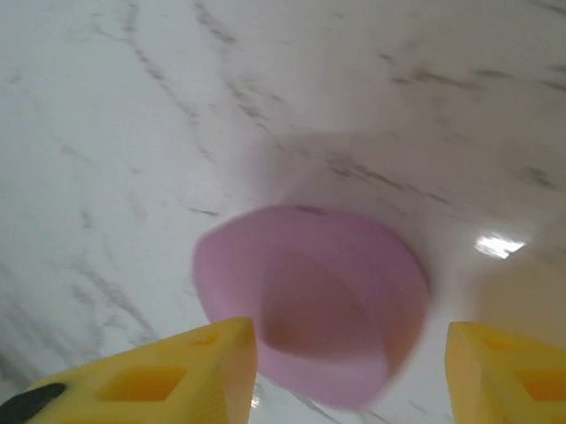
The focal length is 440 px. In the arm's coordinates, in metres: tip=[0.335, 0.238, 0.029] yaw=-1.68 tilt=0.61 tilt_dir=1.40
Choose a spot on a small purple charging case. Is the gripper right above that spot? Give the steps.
Small purple charging case: pixel (311, 297)
Going straight down, the gripper lands at: (351, 338)
Error right in the picture ≈ -0.006 m
Error up in the picture ≈ 0.012 m
Picture right, in the arm's axes = (cos(yaw), sin(yaw)) = (cos(-1.68), sin(-1.68)) = (-0.109, -0.994)
Picture up, in the arm's axes = (-sin(yaw), cos(yaw)) = (0.994, -0.109)
Move = error right × picture right + error up × picture up = -0.006 × (-0.109, -0.994) + 0.012 × (0.994, -0.109) = (0.013, 0.005) m
Goal = tip + move = (0.335, 0.238) + (0.013, 0.005) = (0.348, 0.243) m
Length of the move = √(0.013² + 0.005²) = 0.014 m
Lined up (within 0.02 m)? 0.014 < 0.02, so yes
